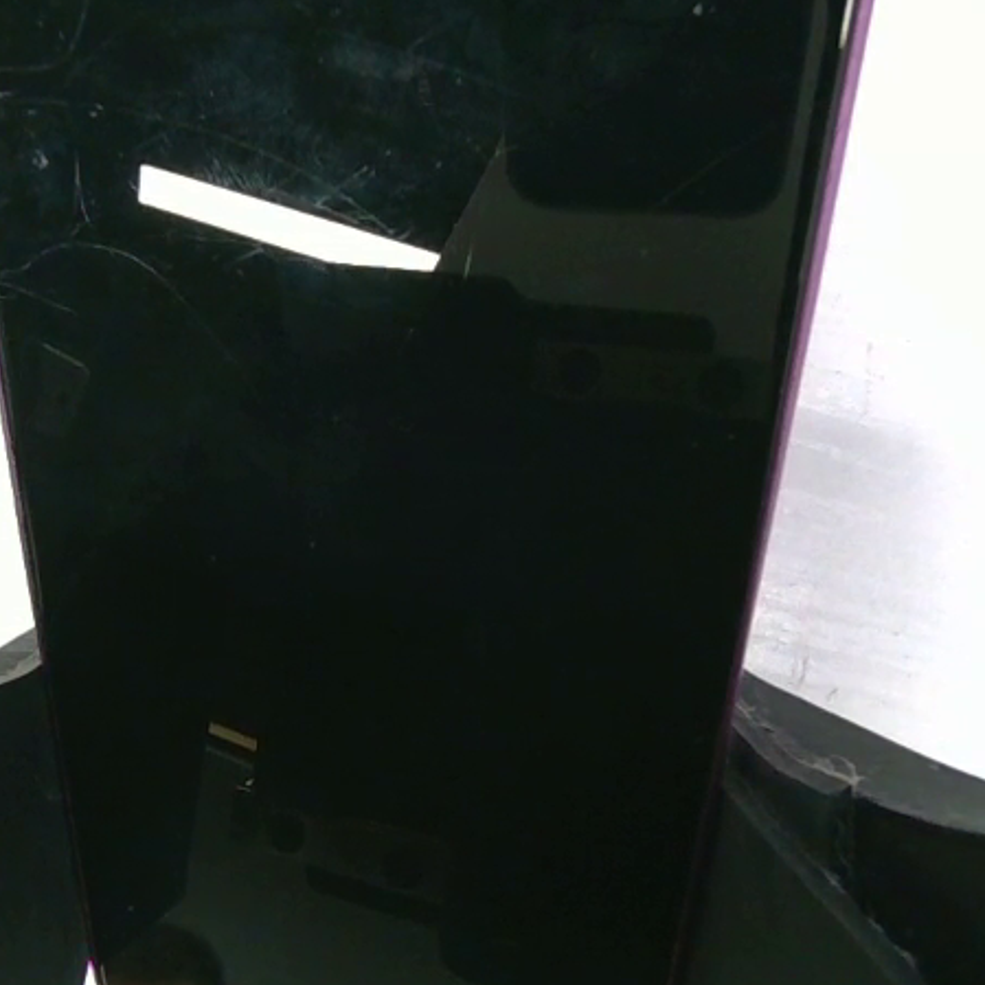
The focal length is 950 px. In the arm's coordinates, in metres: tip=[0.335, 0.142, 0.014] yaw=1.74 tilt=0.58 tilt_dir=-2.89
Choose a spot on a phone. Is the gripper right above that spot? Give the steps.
Phone: pixel (402, 220)
Where the gripper would land: (369, 616)
Error right in the picture ≈ 0.007 m
Error up in the picture ≈ 0.061 m
Picture right, in the arm's axes = (cos(yaw), sin(yaw)) = (cos(1.74), sin(1.74)) = (-0.168, 0.986)
Picture up, in the arm's axes = (-sin(yaw), cos(yaw)) = (-0.986, -0.168)
Move = error right · picture right + error up · picture up = 0.007 · (-0.168, 0.986) + 0.061 · (-0.986, -0.168) = (-0.061, -0.003) m
Target = tip + move = (0.335, 0.142) + (-0.061, -0.003) = (0.274, 0.139) m
Length of the move = √((-0.061)² + (-0.003)²) = 0.061 m
Lined up (within 0.02 m)? 0.061 ≥ 0.02, so no
